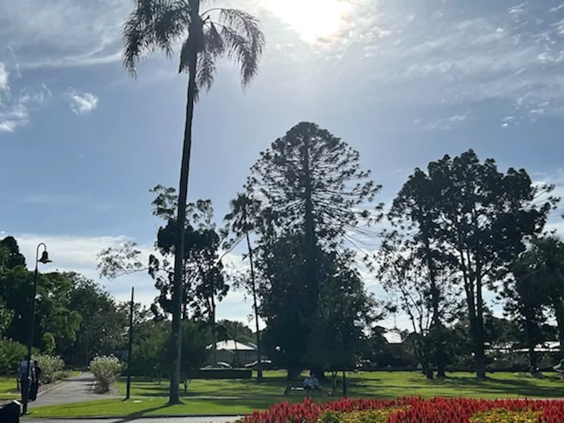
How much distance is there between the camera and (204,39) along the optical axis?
2508cm

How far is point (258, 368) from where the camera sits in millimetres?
54555

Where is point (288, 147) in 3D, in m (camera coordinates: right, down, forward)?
(0.57, -5.51, 52.74)

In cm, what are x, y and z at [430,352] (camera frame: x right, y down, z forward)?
(1320, 1258, 5505)

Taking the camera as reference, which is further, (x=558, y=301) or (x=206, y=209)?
(x=206, y=209)

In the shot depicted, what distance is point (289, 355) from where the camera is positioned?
163 ft

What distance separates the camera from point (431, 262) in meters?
59.3

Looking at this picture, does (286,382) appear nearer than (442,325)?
Yes

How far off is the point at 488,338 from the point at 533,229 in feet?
35.1

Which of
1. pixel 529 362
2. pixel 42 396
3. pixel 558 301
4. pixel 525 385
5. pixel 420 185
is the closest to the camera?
pixel 42 396

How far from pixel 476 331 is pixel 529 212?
484 inches

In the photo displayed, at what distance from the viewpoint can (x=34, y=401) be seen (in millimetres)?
25284

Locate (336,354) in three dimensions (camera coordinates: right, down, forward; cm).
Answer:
(277, 736, 3147)

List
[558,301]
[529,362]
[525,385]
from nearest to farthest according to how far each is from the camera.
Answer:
[525,385] < [558,301] < [529,362]

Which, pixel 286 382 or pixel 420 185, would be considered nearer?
pixel 286 382

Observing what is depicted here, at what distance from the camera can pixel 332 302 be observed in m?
33.2

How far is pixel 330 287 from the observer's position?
35.4 m

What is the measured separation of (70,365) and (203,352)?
46.4 meters

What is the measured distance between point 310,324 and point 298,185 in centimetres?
1800

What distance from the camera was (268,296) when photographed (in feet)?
179

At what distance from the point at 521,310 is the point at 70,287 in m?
44.8

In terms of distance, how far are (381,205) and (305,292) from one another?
1058 cm

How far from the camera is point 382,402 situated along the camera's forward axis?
1256 cm
